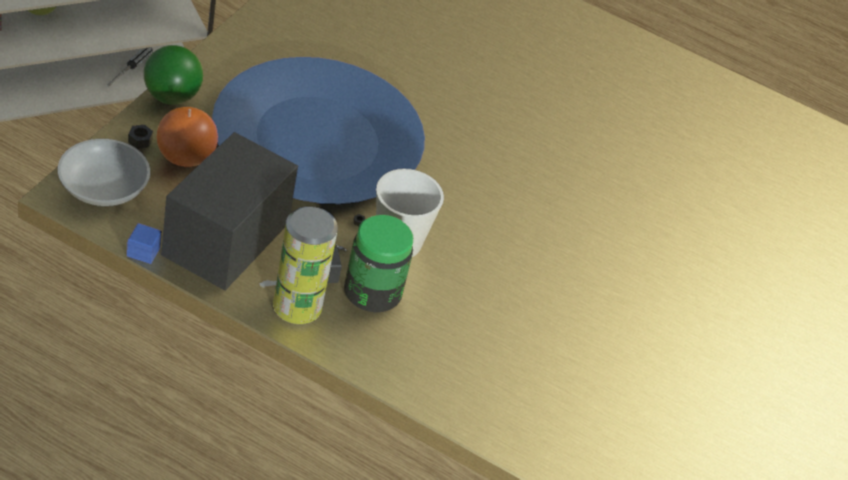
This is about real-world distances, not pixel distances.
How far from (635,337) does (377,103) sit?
44.1 cm

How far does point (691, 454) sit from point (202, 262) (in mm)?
560

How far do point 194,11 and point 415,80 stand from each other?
1.253m

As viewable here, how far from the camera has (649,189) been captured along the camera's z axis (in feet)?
6.446

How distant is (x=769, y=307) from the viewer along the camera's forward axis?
1.860 m

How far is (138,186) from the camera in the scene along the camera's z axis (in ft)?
5.902

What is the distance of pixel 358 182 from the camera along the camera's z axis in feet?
6.136

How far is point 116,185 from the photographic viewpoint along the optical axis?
180.5 cm

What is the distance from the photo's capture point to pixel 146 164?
1806mm

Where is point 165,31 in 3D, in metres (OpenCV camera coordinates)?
(-0.504, -0.406, 3.116)

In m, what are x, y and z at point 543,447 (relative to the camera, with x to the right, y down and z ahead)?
(0.124, 0.215, 1.660)

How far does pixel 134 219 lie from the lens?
178.0 centimetres

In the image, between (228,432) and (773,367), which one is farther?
(228,432)

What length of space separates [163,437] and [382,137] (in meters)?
0.906

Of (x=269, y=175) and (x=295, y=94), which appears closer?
(x=269, y=175)

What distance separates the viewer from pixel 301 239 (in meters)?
1.622

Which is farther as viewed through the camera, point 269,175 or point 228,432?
point 228,432
